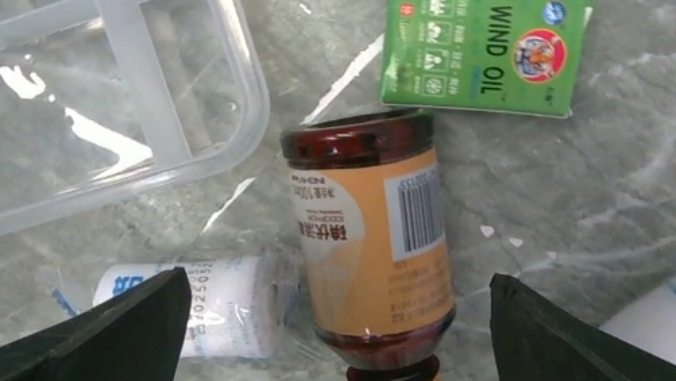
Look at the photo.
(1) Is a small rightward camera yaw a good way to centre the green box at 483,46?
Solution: Yes.
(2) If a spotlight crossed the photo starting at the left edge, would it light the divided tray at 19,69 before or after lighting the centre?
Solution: Before.
